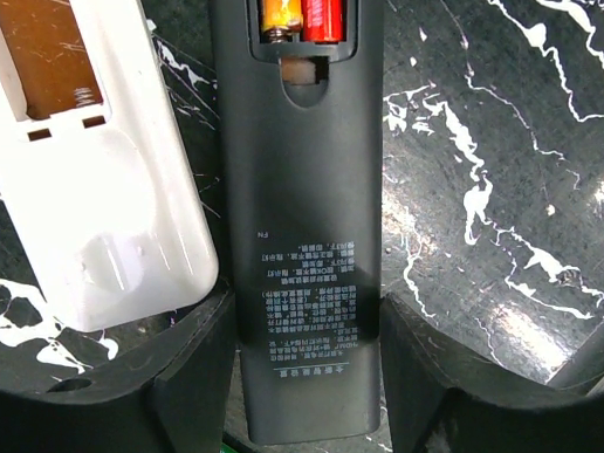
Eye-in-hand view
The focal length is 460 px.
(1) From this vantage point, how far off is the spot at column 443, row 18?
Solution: 143 millimetres
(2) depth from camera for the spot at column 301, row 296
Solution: 134 millimetres
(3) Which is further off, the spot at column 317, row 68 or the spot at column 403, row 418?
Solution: the spot at column 317, row 68
